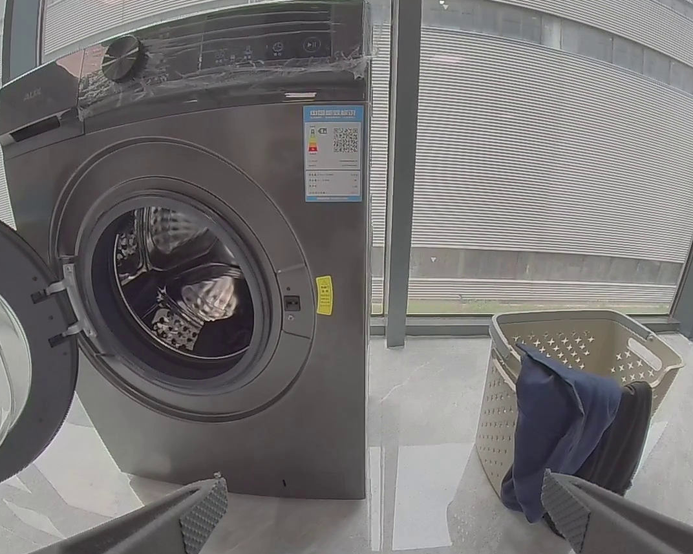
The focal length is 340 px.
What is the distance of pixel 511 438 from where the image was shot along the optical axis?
0.540m

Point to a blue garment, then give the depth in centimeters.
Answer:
(553, 417), 41.1 centimeters

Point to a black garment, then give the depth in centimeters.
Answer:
[626, 437], 43.3 centimeters

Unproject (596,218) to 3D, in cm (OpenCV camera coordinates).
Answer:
(100.1, -26.2, 114.5)

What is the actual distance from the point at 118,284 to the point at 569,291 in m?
1.549

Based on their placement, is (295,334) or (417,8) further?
(417,8)

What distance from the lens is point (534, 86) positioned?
99.6 cm

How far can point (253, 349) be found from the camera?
48.4 centimetres

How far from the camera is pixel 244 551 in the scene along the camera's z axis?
1.669 ft

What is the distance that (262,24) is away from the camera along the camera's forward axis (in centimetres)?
32.8

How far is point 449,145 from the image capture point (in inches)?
43.12

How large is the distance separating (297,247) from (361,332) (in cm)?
14.3

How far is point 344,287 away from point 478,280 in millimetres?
986

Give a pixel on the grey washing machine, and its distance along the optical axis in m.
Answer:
(275, 208), 0.408 m

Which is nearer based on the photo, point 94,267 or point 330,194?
point 330,194

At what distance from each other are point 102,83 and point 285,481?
723 mm

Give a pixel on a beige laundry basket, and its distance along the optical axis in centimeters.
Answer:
(622, 337), 63.3 centimeters

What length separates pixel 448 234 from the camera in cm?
121.0

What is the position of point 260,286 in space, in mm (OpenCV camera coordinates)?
(-114, 11, 445)

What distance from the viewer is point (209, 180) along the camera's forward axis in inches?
15.94

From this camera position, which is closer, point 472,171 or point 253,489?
point 253,489
